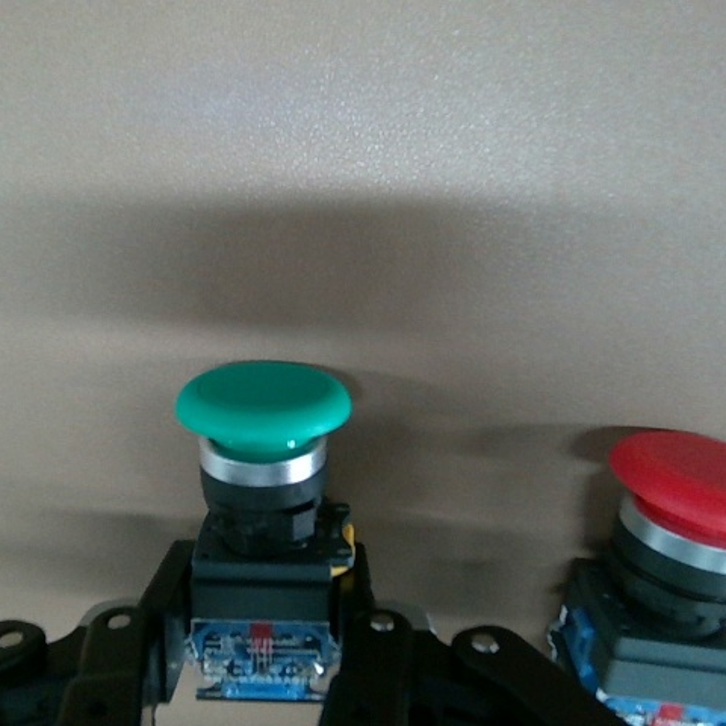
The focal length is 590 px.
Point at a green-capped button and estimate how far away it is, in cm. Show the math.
Location: (260, 409)
Endpoints: (176, 411), (350, 411)
Size in pixels = 350 - 176 = 174 px
Physical size ~ 3.7 cm
Depth = focal length * physical size / size in pixels = 590 * 3.7 / 174 = 12.5 cm
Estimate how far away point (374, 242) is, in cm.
13.7
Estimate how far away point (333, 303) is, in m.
0.142
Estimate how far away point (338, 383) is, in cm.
13.4
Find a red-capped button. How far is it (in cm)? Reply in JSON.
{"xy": [714, 492], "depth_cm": 11.6}
